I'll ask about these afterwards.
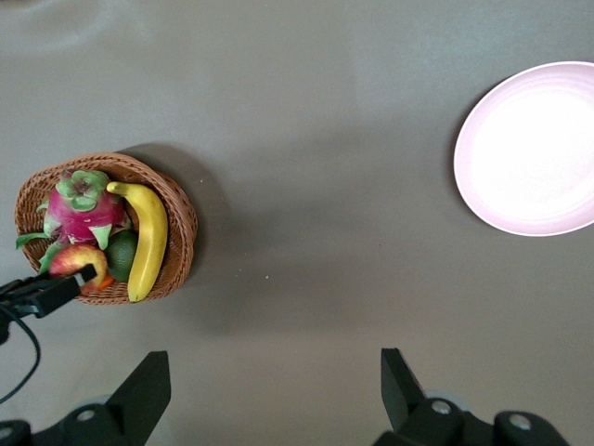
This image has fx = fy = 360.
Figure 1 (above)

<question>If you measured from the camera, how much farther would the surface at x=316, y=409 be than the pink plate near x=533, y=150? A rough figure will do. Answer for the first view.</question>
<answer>23 centimeters</answer>
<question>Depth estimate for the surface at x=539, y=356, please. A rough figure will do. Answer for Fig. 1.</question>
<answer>51 centimeters</answer>
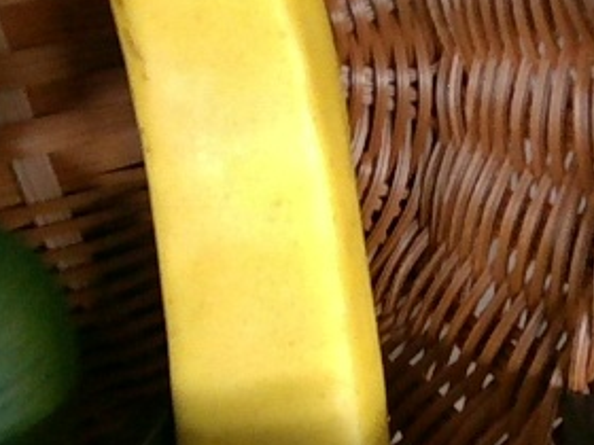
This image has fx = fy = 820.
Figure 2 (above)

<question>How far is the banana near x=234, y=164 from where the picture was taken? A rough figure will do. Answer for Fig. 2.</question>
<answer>13 centimeters</answer>
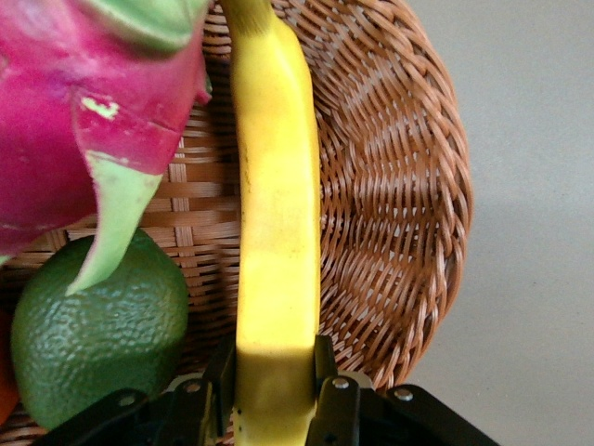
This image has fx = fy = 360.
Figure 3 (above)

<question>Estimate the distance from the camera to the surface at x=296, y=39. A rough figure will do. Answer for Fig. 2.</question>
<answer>13 centimeters</answer>
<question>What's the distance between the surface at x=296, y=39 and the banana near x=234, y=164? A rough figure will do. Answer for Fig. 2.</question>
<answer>2 centimeters</answer>
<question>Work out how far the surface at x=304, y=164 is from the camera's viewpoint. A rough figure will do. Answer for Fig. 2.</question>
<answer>13 centimeters</answer>
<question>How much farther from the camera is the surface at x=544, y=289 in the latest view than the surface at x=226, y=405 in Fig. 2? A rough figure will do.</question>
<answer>12 centimeters</answer>
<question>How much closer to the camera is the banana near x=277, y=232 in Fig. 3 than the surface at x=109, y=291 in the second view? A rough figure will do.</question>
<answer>7 centimeters</answer>
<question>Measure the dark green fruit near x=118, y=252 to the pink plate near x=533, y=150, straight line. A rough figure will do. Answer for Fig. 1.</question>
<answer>59 centimeters</answer>
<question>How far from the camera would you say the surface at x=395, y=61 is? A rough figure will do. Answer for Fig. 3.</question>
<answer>14 centimeters</answer>
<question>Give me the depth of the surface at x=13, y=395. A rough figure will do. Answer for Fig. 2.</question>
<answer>16 centimeters</answer>
